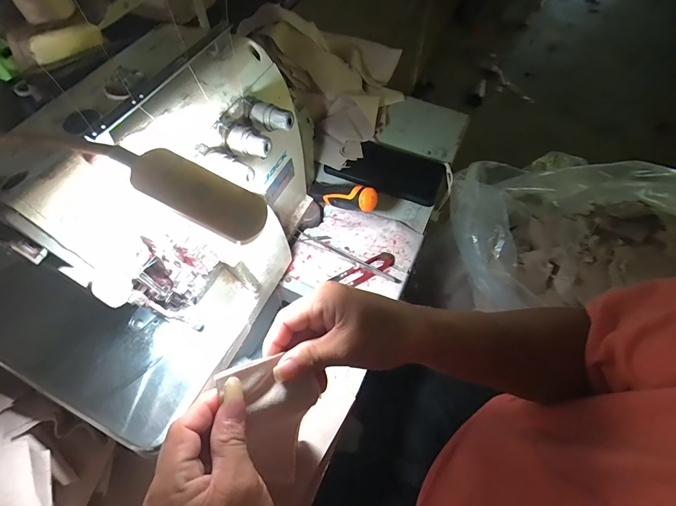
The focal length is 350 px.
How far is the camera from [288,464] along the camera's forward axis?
0.32 metres

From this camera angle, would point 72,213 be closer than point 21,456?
Yes

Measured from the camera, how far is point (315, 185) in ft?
1.56

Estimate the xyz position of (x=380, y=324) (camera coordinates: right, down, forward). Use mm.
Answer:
(27, 46, 229)

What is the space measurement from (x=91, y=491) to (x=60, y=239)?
0.23 metres

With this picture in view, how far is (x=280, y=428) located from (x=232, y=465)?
0.15 m

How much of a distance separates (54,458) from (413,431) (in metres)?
0.39

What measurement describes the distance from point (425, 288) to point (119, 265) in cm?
47.3

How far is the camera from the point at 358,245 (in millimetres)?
449

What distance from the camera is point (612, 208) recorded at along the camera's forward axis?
0.47m

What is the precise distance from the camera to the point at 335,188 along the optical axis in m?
0.44

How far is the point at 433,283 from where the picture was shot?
0.60 m

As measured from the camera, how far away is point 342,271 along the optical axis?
1.415 ft

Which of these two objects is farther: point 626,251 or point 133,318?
point 626,251

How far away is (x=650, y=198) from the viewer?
17.51 inches

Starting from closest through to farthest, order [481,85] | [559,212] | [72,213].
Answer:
[72,213], [559,212], [481,85]

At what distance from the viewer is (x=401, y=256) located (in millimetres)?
449

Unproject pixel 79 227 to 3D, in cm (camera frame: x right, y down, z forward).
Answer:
(-15.2, -1.5, 20.6)

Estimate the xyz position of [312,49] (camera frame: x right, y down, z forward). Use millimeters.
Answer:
(-36, -289, 498)

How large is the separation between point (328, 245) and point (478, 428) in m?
0.27

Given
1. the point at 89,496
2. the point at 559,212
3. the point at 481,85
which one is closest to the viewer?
the point at 89,496

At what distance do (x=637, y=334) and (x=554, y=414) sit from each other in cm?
9.2

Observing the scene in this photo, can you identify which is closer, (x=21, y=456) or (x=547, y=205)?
(x=21, y=456)
